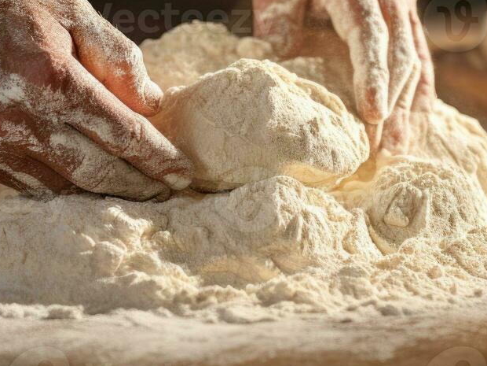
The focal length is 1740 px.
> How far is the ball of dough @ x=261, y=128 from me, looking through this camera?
0.994 metres.
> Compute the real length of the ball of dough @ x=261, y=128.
0.122 metres.
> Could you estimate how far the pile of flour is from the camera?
0.961 metres.
